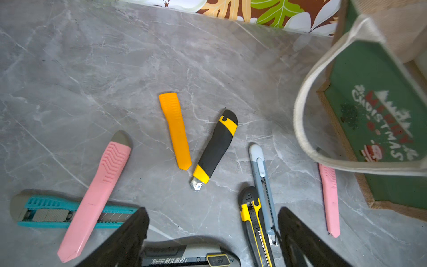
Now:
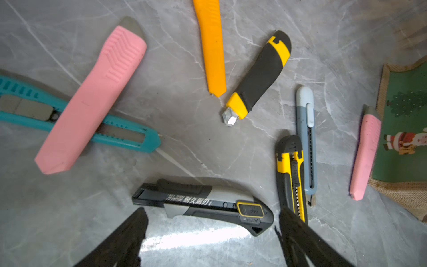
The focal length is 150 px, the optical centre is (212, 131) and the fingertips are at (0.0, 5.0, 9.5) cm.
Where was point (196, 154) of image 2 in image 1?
[173, 220]
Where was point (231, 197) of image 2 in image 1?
[202, 252]
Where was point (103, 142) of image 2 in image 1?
[102, 227]
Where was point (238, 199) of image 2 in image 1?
[208, 252]
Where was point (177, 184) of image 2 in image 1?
[158, 249]
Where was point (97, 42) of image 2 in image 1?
[98, 153]
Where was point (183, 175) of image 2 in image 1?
[164, 240]
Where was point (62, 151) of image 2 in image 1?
[75, 243]
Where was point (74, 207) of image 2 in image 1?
out of view
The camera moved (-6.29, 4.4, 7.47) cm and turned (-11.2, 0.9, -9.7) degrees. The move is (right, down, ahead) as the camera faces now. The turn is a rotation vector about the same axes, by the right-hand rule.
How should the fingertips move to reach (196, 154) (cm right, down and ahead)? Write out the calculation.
In image 1: (173, 220)
Lens distortion: small
Without the rotation = (173, 220) rotated by (11.2, -0.9, 9.7) degrees = (163, 177)
Parallax in x = 163 − 196 = -33 px
Pixels from centre = 163 − 212 = -49 px
Depth = (focal length × move right − pixels from centre × move ahead) / parallax = (150 × (-6.29) − (-49) × 7.47) / (-33) = (-943.5 − (-366.03)) / (-33) = -577.47 / (-33) = 17.5 cm
Right of the camera ≈ -1.8 cm
Down from the camera ≈ 2.5 cm
Offset = (right, down, depth) − fingertips = (-1.8, 2.5, 17.5) − (0.0, 5.0, 9.5) = (-1.8, -2.5, 8.0) cm
If I closed now, would that point be between the fingertips? no
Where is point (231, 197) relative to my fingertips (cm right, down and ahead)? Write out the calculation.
In image 1: (202, 252)
Lens distortion: small
Without the rotation = (202, 252) rotated by (11.2, -0.9, 9.7) degrees = (185, 207)
Parallax in x = 185 − 231 = -46 px
Pixels from centre = 185 − 212 = -27 px
Depth = (focal length × move right − pixels from centre × move ahead) / parallax = (150 × (-6.29) − (-27) × 7.47) / (-46) = (-943.5 − (-201.69)) / (-46) = -741.81 / (-46) = 16.1 cm
Right of the camera ≈ 2.0 cm
Down from the camera ≈ 6.6 cm
Offset = (right, down, depth) − fingertips = (2.0, 6.6, 16.1) − (0.0, 5.0, 9.5) = (2.0, 1.6, 6.6) cm
If I closed now, would that point be between the fingertips? no
